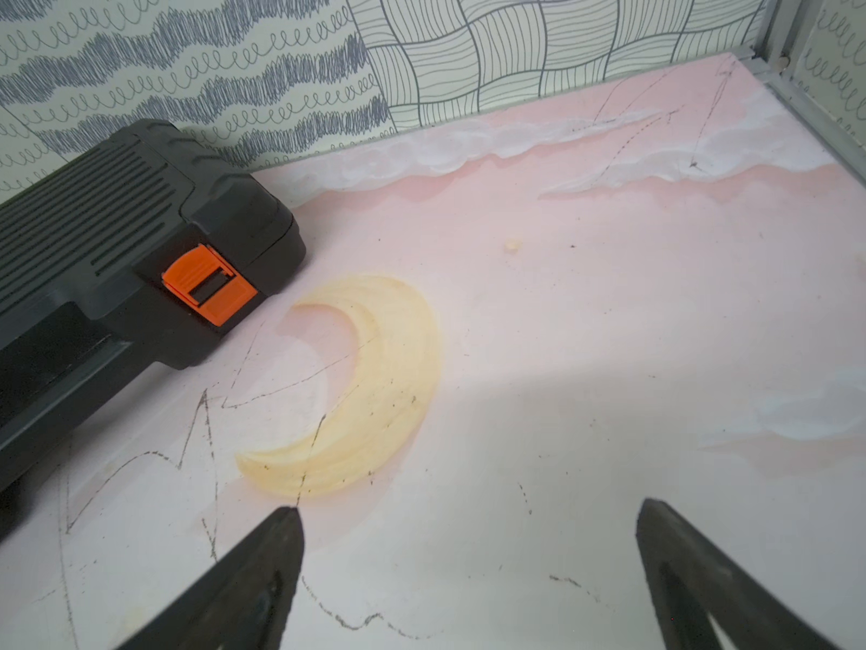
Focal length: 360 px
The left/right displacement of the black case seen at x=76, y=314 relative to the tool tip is 10 inches to the left.
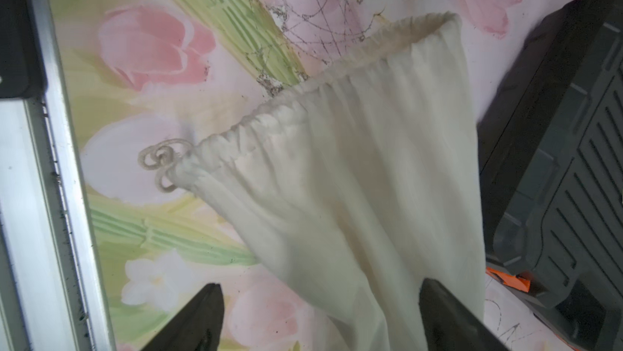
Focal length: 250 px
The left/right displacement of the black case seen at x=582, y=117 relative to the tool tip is 9 inches to the right.
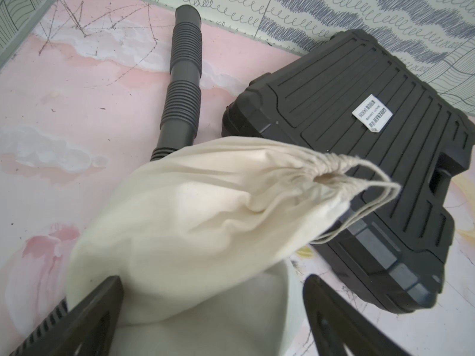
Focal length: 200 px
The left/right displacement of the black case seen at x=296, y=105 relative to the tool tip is 4 inches to the right.
